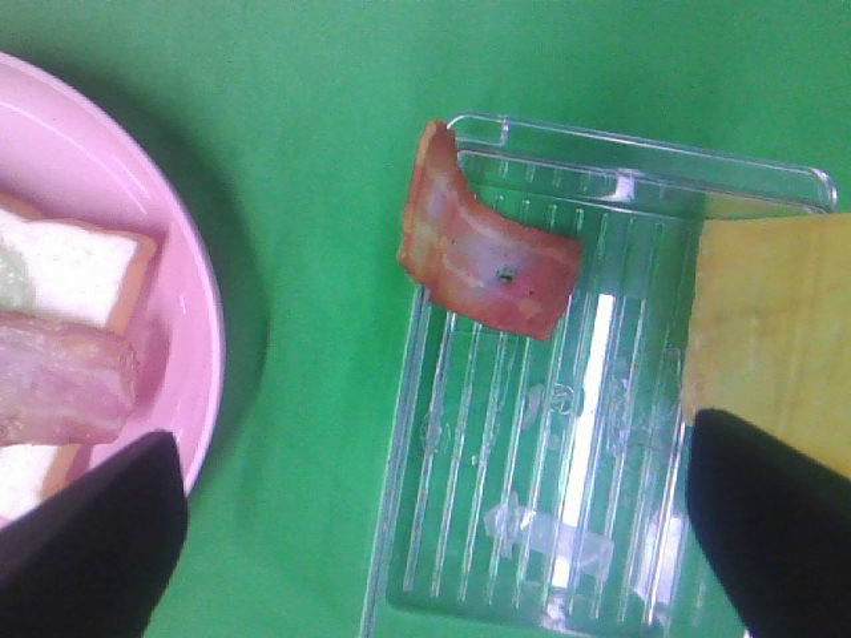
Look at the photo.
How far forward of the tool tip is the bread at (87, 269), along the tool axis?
4.8in.
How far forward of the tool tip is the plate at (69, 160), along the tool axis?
5.8in.
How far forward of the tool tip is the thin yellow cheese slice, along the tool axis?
4.3in.
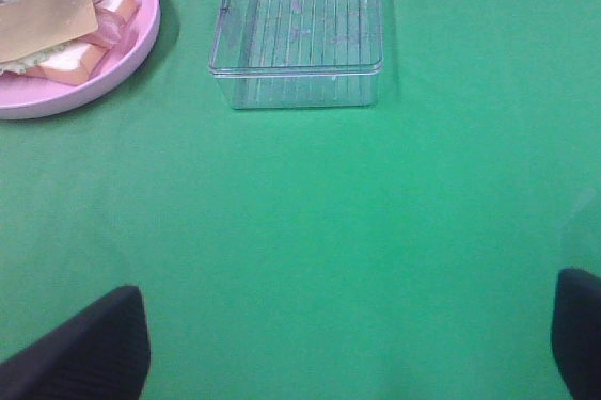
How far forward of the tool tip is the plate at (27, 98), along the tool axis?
13.5in.
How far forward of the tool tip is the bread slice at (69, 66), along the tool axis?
13.6in.
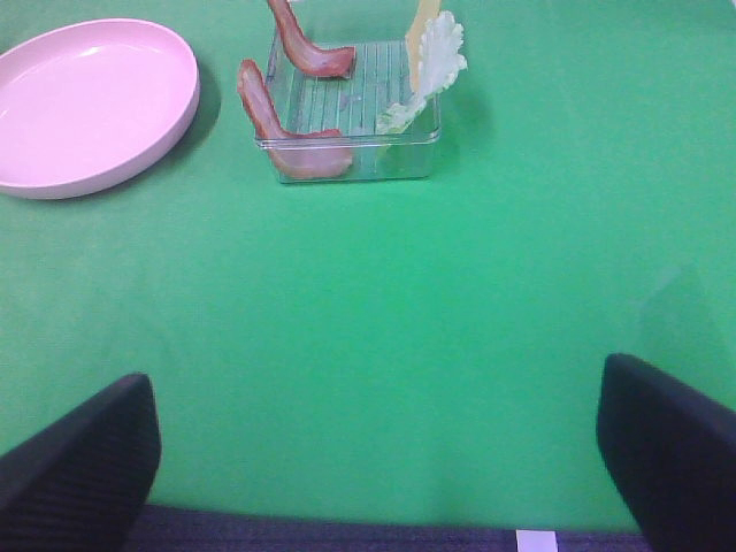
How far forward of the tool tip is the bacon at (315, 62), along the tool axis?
17.0in.
